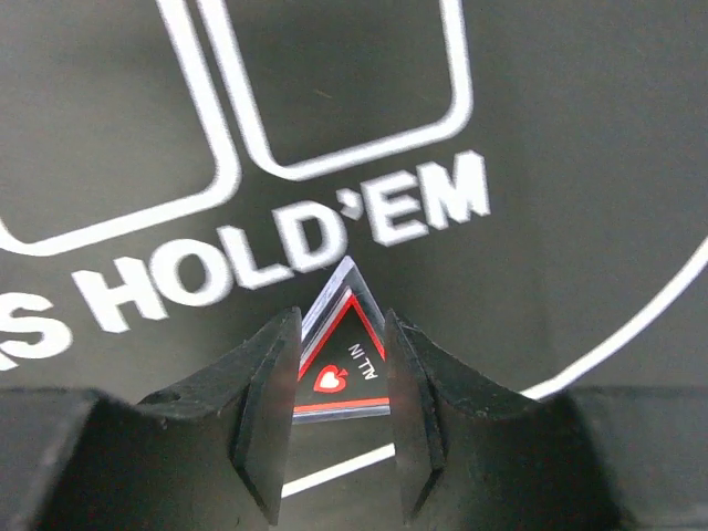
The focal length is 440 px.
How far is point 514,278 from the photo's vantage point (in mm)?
172

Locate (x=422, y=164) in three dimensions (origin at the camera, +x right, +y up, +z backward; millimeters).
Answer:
(24, 34, -147)

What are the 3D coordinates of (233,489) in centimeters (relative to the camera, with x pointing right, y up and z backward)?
(-1.7, -3.3, -6.3)

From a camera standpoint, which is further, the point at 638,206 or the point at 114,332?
the point at 638,206

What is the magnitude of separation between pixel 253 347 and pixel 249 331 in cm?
5.0

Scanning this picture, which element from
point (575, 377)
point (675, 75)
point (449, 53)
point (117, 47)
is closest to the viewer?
point (117, 47)

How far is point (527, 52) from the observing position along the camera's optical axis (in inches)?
5.59

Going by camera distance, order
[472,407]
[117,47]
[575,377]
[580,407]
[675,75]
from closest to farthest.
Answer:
[580,407]
[472,407]
[117,47]
[675,75]
[575,377]

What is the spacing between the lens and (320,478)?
7.22 inches

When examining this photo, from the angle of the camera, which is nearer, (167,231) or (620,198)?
(167,231)

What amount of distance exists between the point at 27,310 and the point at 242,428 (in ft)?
0.35

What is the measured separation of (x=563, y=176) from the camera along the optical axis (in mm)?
162

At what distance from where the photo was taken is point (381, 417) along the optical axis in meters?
0.18

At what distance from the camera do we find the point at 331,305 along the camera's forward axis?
155 millimetres

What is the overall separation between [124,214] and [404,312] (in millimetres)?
100

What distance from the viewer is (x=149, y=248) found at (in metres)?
0.14

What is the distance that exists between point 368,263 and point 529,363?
3.58 inches

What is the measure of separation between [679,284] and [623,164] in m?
0.07

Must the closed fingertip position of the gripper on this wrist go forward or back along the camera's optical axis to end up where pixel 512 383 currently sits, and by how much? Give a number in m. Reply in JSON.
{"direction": "forward", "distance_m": 0.042}

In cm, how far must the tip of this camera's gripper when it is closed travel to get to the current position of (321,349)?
1.8

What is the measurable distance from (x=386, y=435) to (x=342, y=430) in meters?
0.02

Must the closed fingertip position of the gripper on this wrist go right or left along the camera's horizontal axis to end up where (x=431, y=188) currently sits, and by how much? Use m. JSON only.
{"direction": "right", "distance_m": 0.031}

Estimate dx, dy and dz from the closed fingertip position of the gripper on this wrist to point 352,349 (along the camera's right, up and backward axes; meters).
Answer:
(0.003, -0.013, -0.012)

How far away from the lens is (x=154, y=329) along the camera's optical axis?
0.14 m

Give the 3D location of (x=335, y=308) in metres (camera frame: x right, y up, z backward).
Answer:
(-0.006, -0.016, -0.155)

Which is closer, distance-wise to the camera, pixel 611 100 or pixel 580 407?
pixel 580 407

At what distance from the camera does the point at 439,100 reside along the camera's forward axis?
0.14m
